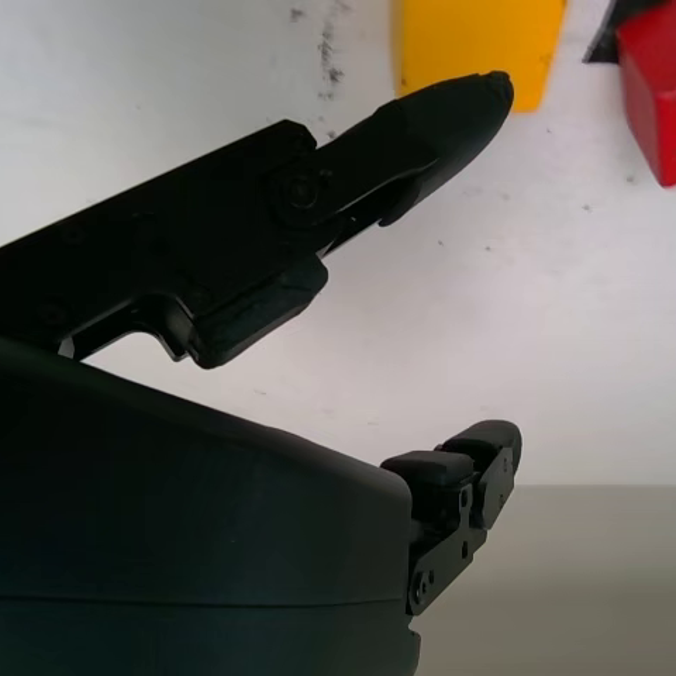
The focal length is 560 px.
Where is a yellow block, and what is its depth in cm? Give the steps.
Position in the image: (478, 44)
Edge pixels: (393, 56), (554, 56)
Size in pixels = 554 - 393 = 161 px
True size ≈ 5.0 cm
Depth = focal length × true size / size in pixels = 560 × 5.0 / 161 = 17.4 cm
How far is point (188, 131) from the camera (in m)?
0.252
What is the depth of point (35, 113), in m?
0.243
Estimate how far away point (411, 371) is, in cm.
44.5
